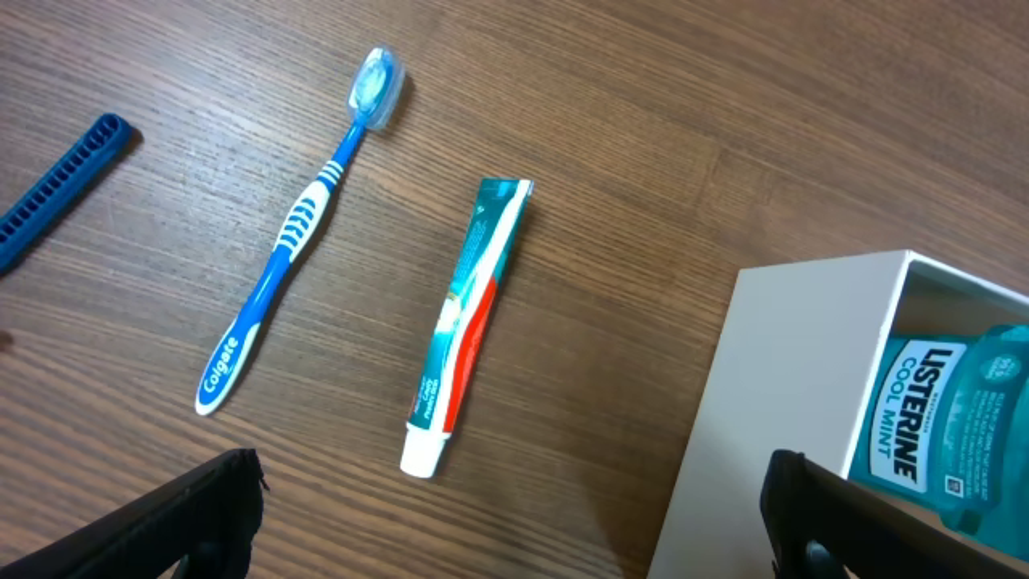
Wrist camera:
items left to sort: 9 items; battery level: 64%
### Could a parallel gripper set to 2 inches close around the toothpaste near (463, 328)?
Yep.

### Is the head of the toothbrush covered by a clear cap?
Yes, a clear cap covers the toothbrush head.

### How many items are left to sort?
There are 9 items left to sort.

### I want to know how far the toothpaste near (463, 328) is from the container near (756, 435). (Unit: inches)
Around 5 inches.

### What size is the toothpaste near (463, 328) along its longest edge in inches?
Around 6 inches.

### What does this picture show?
It shows a toothbrush, a tube of toothpaste, part of a blue handle and a white box with a mouthwash bottle inside, all on a wooden surface below a gripper.

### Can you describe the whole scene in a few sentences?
Several personal care items are laid out on a brown wood-grain surface, including a blue and white toothbrush, a small tube of toothpaste and part of a dark blue handle at the left edge. At the right, an open white box holds a teal bottle of mouthwash. Two dark gripper fingers reach in from the bottom corners.

